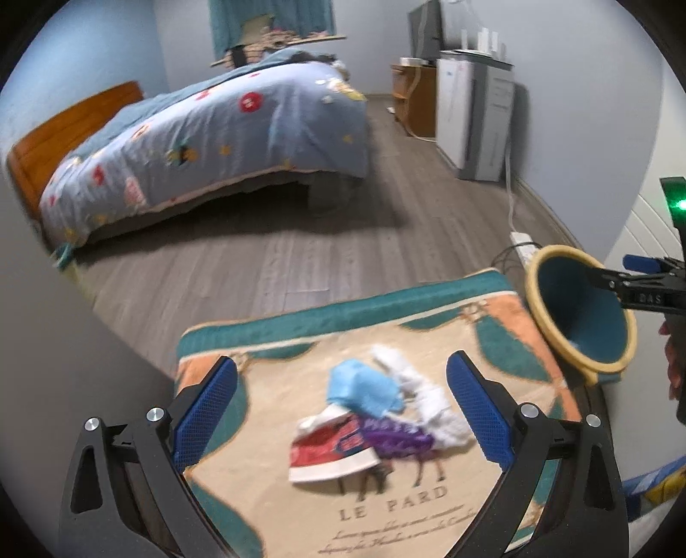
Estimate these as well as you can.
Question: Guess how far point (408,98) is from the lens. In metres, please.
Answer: Approximately 1.30m.

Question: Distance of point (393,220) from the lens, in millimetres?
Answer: Approximately 881mm.

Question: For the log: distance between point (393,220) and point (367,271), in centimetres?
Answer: Approximately 26cm.

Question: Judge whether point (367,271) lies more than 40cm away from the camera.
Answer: Yep.

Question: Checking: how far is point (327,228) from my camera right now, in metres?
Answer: Approximately 0.88m.

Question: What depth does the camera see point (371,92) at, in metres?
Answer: Approximately 2.56m.

